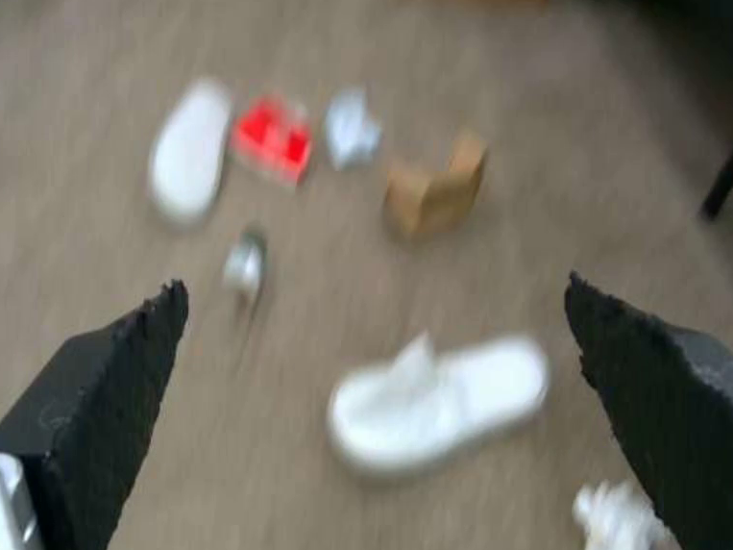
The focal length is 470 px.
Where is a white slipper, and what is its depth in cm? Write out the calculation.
Pixel: (400, 415)
Edge pixels: (335, 445), (537, 345)
Span in the image = √((537 - 335)² + (445 - 345)²) = 225 px
Physical span ≈ 26.3 cm
Depth = focal length · physical span / span in the image = 470 · 26.3 / 225 = 54.9 cm
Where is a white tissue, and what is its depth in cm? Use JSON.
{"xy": [352, 132], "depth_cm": 84.3}
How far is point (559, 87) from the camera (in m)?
1.015
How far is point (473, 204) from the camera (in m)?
0.760
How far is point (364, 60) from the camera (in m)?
1.058
